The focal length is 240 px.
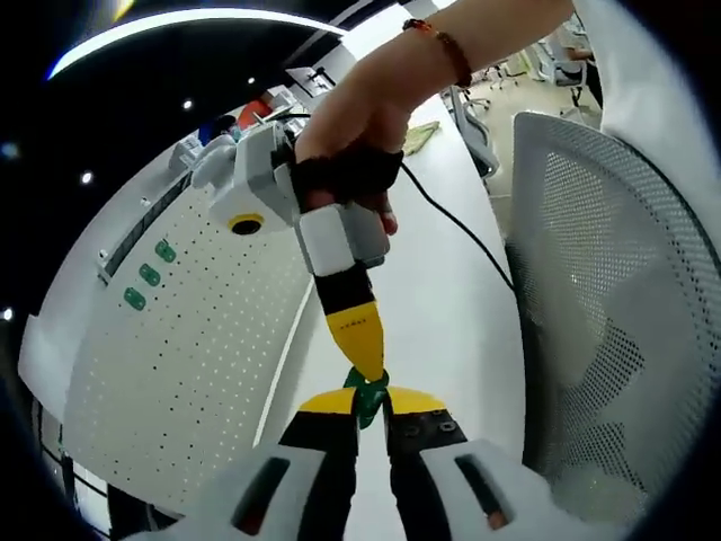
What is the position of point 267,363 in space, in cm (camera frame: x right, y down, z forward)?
(-19.5, 17.3, 42.1)

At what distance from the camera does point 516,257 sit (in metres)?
0.27

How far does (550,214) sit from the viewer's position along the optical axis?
178 millimetres

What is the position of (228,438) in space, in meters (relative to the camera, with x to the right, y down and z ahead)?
(-0.247, 0.291, 0.298)

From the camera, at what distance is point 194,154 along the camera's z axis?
6.555 feet

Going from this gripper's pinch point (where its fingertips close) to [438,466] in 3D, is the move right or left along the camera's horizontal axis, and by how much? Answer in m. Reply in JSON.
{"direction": "right", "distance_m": 0.022}

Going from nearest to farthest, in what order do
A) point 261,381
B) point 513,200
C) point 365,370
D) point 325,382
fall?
1. point 365,370
2. point 513,200
3. point 325,382
4. point 261,381

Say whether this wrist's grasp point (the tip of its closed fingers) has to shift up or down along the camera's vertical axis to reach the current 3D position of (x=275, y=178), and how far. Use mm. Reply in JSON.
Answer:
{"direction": "up", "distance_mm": 106}

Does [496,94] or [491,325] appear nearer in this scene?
[491,325]

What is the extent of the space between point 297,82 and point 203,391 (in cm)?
200.7

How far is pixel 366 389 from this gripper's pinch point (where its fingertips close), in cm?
1.4

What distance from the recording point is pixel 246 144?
12.2cm

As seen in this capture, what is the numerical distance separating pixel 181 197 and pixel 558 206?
57.4 cm

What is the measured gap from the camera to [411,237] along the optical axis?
43.5 centimetres

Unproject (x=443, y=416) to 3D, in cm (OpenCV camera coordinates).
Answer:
(2.8, 5.0, 7.1)

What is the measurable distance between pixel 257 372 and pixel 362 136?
43.0 centimetres

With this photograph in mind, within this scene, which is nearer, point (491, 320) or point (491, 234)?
point (491, 320)

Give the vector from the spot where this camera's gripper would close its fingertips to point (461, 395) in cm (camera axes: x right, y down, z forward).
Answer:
(10.1, 7.3, 8.7)

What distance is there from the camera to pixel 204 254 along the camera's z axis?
0.37m

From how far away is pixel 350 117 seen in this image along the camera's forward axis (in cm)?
12.6

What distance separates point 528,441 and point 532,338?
0.380 feet

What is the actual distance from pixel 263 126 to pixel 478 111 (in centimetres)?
384.1

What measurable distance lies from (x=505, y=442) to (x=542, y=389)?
0.07 meters

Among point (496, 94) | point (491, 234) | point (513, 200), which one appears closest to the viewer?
point (513, 200)

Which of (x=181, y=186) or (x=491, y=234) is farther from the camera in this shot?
(x=181, y=186)

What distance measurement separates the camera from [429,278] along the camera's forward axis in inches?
13.49

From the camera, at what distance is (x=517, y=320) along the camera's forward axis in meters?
0.22
